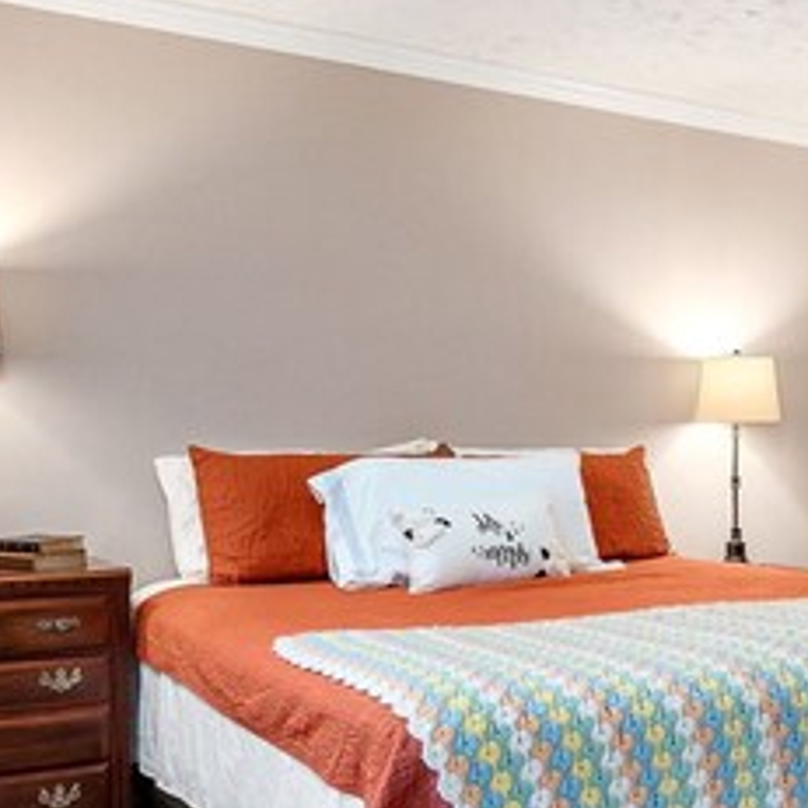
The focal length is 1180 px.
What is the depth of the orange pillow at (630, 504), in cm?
378.1
